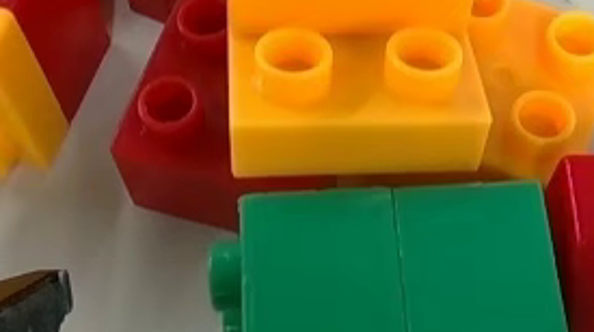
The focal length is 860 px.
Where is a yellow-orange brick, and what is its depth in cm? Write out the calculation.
Position in the image: (549, 63)
Edge pixels: (500, 170), (556, 9)
Size in pixels = √((556 − 500)² + (170 − 9)²) = 170 px
True size ≈ 2.5 cm
Distance from the camera = focal length × true size ÷ size in pixels = 860 × 2.5 ÷ 170 = 12.6 cm
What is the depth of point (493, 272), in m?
0.103
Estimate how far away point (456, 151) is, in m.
0.110
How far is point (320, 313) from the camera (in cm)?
10.0
